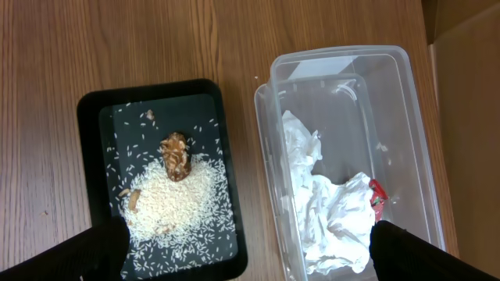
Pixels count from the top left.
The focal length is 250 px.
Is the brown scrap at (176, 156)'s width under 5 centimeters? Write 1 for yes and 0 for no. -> 1
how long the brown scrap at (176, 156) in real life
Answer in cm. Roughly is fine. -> 7 centimeters
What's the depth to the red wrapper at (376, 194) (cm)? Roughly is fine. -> 36 centimeters
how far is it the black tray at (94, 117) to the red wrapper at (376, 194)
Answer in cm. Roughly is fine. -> 41 centimeters
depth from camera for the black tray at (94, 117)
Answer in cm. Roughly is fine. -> 35 centimeters
